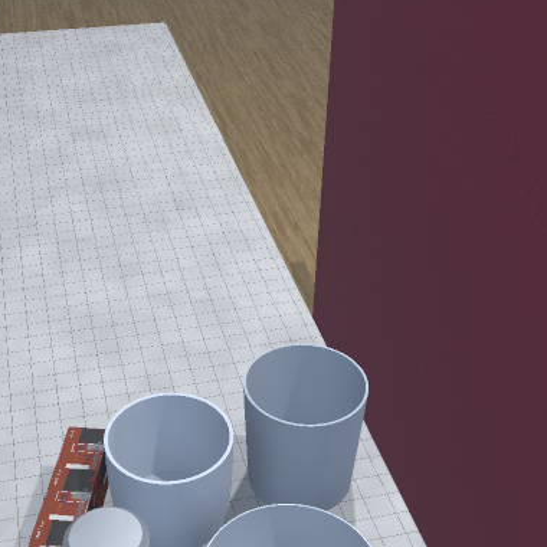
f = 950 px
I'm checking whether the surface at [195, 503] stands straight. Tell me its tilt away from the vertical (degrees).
1 deg
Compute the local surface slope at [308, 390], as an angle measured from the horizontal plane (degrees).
87 deg
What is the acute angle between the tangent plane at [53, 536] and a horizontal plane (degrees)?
0 deg
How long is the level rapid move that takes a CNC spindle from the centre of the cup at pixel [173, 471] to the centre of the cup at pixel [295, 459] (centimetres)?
11.3 centimetres
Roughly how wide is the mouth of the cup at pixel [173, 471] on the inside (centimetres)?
9.3 centimetres
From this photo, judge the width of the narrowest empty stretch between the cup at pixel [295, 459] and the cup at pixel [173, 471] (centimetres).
1.6 centimetres
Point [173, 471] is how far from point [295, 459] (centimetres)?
12.6 centimetres
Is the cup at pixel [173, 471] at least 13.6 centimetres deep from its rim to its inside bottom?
no
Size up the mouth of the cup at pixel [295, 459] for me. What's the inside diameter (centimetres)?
9.4 centimetres
